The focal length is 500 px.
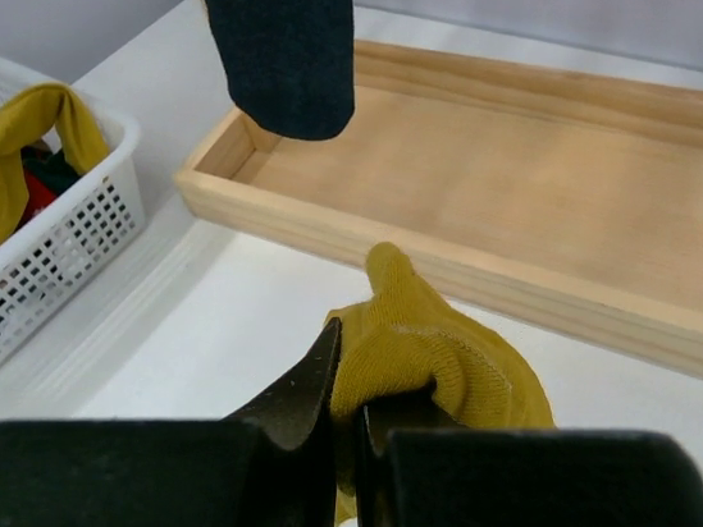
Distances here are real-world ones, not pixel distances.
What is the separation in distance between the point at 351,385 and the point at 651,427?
0.983ft

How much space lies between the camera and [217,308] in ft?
1.35

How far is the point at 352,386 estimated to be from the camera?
9.3 cm

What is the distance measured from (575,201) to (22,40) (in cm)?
70.3

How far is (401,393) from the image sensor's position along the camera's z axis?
9.2cm

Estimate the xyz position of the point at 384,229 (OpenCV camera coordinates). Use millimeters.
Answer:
(25, -25, 371)

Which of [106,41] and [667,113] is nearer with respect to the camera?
[667,113]

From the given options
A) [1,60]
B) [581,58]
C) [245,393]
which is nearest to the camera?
[245,393]

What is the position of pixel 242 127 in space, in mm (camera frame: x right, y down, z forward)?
(-106, -132, 486)

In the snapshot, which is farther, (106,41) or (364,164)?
(106,41)

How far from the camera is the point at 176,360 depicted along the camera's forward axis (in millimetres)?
389

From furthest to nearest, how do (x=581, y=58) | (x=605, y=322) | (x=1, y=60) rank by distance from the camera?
(x=581, y=58), (x=1, y=60), (x=605, y=322)

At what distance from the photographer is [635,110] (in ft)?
1.43

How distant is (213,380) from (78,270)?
157 mm

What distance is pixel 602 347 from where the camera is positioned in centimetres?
34.5

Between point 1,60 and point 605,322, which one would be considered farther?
point 1,60

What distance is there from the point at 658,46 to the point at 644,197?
0.779 ft

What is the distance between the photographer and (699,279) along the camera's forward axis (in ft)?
1.18

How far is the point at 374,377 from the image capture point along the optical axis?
92 millimetres

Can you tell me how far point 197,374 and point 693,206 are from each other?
1.358 ft

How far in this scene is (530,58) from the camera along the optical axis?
1.813 feet

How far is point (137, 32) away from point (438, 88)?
0.53 m

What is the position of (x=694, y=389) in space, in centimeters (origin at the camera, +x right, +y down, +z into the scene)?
(22.4, 8.2, 32.1)
